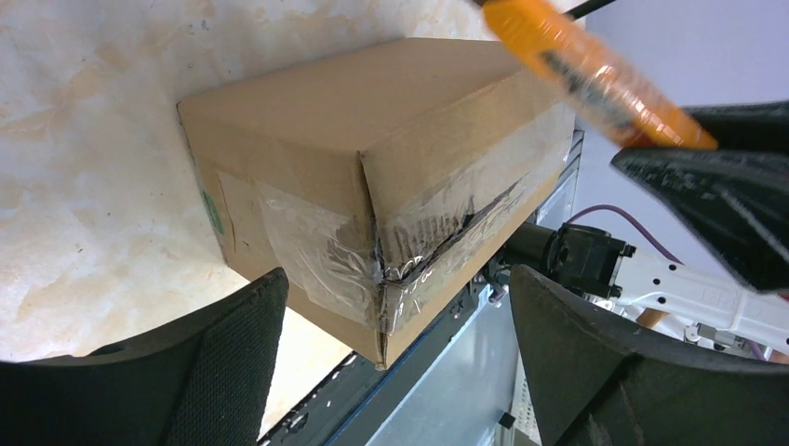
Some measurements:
To bring the small green sticker located at (207, 197) to the box located at (379, 153), should the robot move it toward the left or the right side of the image?
A: right
B: left
Answer: A
With an aperture of 0.36 metres, is the gripper too narrow for the box located at (379, 153)?
A: No
B: Yes
Answer: A
in terms of distance from the camera, is the box located at (379, 153) farther or closer than the small green sticker located at (207, 197)?
A: closer
B: farther
Answer: A
